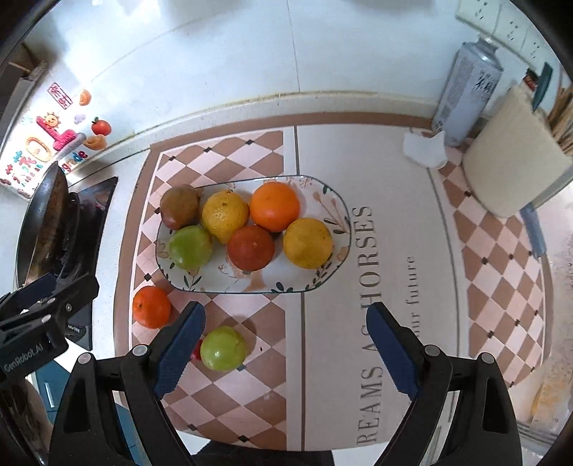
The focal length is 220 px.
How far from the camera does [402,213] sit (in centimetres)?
28.8

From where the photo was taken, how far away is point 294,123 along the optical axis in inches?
14.36

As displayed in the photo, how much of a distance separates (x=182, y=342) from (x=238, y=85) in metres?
0.40

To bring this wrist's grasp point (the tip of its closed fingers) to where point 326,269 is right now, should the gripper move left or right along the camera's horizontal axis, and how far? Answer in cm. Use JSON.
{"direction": "right", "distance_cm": 4.7}

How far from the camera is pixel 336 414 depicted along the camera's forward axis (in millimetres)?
217

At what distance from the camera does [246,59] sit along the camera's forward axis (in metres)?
0.26

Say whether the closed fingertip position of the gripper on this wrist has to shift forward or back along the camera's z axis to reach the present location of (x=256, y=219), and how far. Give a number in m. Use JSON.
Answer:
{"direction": "forward", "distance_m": 0.137}

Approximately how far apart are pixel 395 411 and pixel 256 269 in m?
0.27

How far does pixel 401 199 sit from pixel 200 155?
35.6 centimetres

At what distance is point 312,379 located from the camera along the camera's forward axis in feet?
0.78

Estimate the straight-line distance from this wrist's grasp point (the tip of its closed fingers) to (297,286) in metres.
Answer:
0.13

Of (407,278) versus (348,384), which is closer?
(348,384)

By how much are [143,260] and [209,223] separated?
16.8 centimetres

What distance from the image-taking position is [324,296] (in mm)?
269

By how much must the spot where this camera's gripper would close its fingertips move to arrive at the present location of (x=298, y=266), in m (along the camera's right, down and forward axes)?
(0.015, -0.010, 0.123)

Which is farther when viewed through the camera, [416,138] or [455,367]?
[416,138]

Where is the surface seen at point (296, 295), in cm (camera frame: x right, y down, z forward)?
(1.5, 6.6, 27.5)

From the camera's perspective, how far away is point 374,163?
31.9 centimetres

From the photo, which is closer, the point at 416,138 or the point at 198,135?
the point at 416,138

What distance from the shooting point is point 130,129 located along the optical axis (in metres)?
0.36

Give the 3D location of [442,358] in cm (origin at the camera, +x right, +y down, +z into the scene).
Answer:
(5.3, 3.9, 5.3)

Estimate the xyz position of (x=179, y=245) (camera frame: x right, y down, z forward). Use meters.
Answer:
(-0.130, 0.002, 0.252)

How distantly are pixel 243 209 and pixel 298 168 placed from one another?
0.13 metres

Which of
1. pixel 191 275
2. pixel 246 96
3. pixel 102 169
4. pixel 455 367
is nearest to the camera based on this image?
pixel 455 367

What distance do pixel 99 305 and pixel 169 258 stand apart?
0.22 metres

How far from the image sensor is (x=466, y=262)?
25.1 cm

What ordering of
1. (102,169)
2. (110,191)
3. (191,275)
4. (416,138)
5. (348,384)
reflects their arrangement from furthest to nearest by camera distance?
(102,169) > (110,191) > (416,138) > (191,275) > (348,384)
